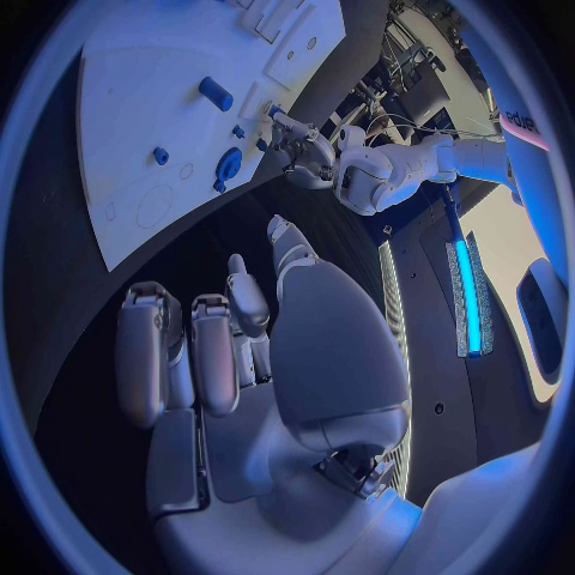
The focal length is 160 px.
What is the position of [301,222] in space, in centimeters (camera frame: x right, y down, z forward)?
(14.3, -42.0, 125.2)

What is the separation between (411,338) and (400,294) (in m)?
0.569

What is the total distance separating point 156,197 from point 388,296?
7.324 feet

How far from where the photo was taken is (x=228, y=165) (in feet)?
0.835

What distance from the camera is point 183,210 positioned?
0.245 m

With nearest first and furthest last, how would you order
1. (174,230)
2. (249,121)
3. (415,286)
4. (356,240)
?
(249,121) < (174,230) < (415,286) < (356,240)

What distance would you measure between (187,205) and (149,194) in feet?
0.328

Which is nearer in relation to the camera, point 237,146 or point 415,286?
point 237,146

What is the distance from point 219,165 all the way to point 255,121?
0.094 meters

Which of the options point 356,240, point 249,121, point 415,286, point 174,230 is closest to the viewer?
point 249,121

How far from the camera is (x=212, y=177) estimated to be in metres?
0.258

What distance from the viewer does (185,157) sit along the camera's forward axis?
0.514 ft

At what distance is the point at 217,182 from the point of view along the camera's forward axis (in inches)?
10.83

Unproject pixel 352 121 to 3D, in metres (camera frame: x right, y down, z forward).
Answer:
(0.656, -1.259, 1.140)

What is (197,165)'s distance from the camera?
19.8 cm

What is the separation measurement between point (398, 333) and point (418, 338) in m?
0.230

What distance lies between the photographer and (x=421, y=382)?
3.068ft

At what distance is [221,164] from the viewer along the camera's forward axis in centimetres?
24.2

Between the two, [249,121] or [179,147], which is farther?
[249,121]

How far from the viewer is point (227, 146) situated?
228mm

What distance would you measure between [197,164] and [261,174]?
31.3 cm

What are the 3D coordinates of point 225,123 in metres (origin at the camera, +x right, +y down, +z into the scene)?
(-0.085, -0.192, 0.182)

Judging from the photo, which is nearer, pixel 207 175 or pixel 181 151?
pixel 181 151
